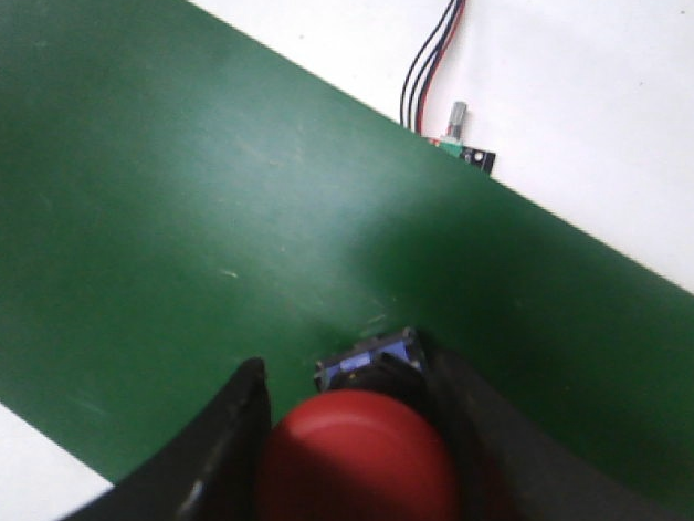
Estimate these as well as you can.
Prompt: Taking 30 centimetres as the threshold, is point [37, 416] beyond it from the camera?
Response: No

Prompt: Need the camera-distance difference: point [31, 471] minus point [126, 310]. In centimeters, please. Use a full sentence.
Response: Along the optical axis, point [31, 471] is offset behind point [126, 310] by 8.5 centimetres.

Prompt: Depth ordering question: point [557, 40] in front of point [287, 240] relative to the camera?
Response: No

